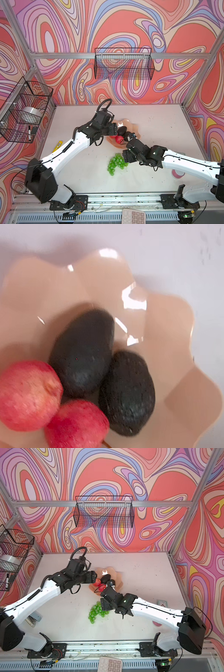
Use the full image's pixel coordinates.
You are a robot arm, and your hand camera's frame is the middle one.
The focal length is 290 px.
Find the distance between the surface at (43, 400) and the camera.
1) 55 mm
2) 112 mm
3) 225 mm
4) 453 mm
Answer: 3)
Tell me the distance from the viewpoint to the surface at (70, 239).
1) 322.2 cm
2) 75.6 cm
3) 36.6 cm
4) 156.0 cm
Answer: 3)
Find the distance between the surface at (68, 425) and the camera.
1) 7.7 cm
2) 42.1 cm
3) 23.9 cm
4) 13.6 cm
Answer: 3)
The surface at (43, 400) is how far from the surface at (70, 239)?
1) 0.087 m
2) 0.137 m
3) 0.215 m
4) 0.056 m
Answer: 3)
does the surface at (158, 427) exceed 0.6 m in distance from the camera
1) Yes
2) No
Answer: 2)
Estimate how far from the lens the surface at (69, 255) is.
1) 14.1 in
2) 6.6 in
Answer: 1)
